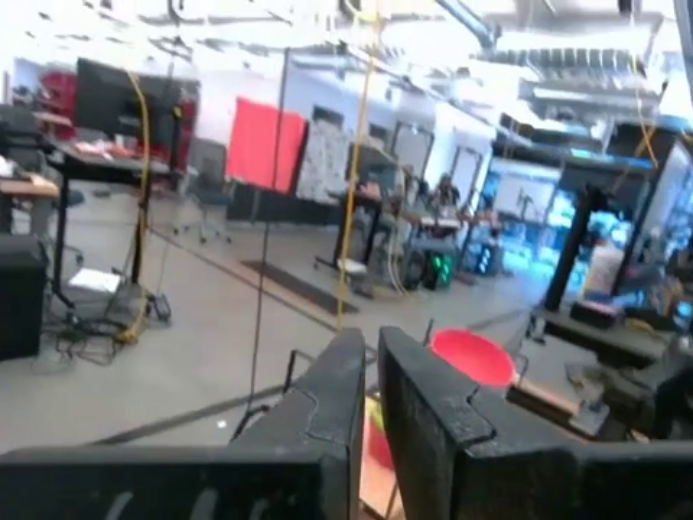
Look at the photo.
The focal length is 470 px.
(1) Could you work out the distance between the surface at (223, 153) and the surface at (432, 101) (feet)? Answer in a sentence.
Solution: From the surface at (223, 153) to the surface at (432, 101) it is 9 feet.
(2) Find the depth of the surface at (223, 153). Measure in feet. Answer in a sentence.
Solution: Measured from the camera, the surface at (223, 153) is 19 feet away.
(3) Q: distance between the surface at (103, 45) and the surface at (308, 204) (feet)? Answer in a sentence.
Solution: The actual distance between the surface at (103, 45) and the surface at (308, 204) is close to 10 feet.
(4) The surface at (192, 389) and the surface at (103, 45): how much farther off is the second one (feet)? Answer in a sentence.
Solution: Relative to the surface at (192, 389), the surface at (103, 45) is further back by 7 feet.
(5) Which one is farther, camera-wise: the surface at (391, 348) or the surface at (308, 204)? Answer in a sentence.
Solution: Of the pair the surface at (391, 348) and the surface at (308, 204), the one farther out is the surface at (308, 204).
